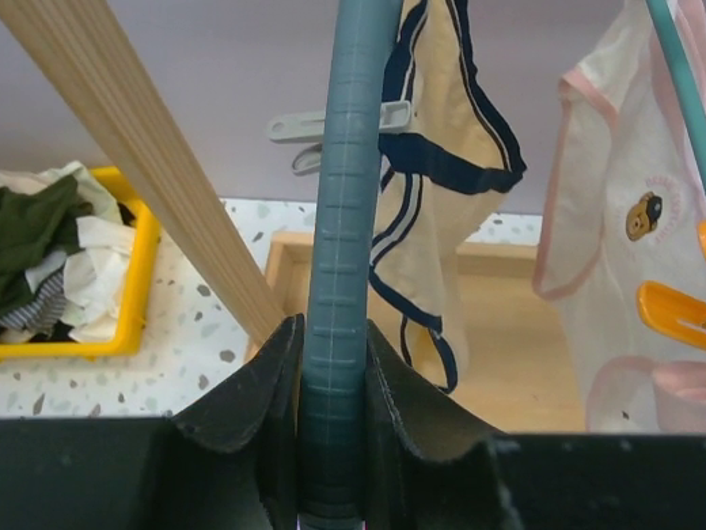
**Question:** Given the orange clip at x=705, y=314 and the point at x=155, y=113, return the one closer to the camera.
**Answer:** orange clip at x=705, y=314

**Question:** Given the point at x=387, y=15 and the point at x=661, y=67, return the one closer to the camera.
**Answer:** point at x=387, y=15

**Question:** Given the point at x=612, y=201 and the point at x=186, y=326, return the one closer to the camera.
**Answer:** point at x=612, y=201

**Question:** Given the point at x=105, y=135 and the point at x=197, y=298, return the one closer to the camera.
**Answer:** point at x=105, y=135

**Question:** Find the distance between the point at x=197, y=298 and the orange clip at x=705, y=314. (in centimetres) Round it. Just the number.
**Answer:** 56

